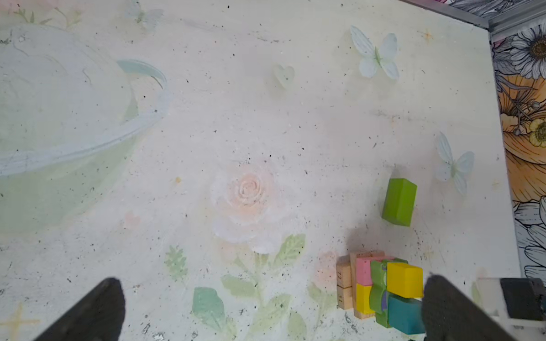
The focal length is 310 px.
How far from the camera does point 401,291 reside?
38.1 centimetres

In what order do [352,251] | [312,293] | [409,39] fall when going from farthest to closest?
[409,39], [352,251], [312,293]

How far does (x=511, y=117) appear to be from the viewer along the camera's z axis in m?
0.691

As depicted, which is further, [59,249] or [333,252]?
[333,252]

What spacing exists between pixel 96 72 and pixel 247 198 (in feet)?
0.717

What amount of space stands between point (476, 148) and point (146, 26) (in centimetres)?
61.3

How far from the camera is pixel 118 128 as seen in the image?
336 mm

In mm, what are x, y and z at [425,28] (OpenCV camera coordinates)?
(293, -256, 558)

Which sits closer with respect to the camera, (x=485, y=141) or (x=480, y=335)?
(x=480, y=335)

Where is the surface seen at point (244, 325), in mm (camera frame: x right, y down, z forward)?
(-33, 164, 390)

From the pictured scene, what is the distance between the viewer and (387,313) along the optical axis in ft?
1.305

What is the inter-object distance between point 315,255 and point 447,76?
1.371 feet

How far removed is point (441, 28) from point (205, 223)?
0.562m

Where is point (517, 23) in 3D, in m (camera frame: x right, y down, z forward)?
(0.551, -0.310, 0.649)

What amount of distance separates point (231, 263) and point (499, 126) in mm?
610

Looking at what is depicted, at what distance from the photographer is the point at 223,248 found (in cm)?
38.1

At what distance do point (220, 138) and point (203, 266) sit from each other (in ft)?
0.458

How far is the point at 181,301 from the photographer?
0.361 m

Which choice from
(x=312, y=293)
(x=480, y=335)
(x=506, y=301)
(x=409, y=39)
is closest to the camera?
(x=480, y=335)

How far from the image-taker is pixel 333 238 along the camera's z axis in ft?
1.467

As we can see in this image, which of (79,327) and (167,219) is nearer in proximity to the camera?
(79,327)

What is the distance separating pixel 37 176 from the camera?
30.7 centimetres

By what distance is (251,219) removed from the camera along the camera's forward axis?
1.303ft
